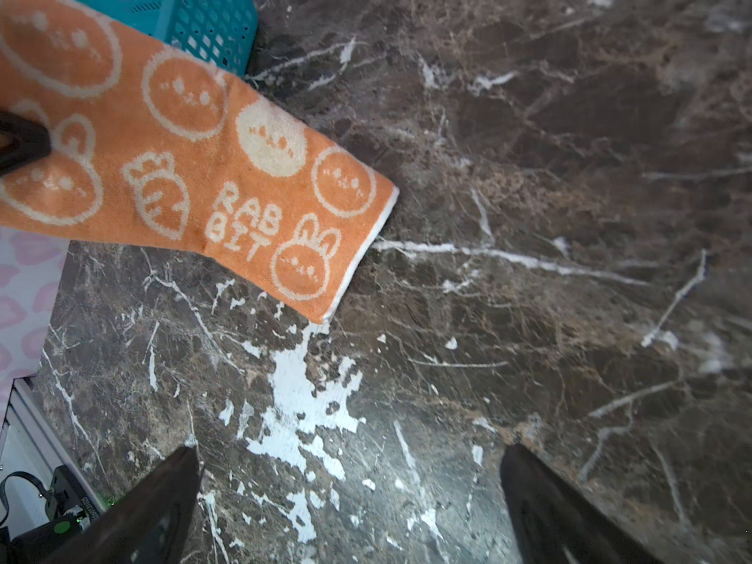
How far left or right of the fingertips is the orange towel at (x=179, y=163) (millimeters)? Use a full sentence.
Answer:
The left/right displacement of the orange towel relative to the tool tip is 109 mm to the left.
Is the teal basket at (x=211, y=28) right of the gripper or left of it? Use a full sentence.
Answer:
Measured against the claw, the teal basket lies left.
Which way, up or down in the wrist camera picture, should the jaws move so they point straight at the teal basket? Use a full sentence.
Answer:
Aiming the end effector at the teal basket requires, in the camera image, a move up.
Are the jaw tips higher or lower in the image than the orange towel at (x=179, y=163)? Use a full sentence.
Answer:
The jaw tips are lower in the image.
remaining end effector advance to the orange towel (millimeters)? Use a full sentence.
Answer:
The forward distance from the fingertips along the gripper's pointing direction to the orange towel is 159 mm.
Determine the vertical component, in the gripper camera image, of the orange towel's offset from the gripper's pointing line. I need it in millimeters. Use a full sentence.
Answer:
Looking through the wrist camera, the vertical separation between the gripper's forward line and the orange towel is 60 mm up.
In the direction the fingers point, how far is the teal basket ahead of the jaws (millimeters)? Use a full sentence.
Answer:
Measured along the approach axis, the fingertips are short of the teal basket by 288 mm.
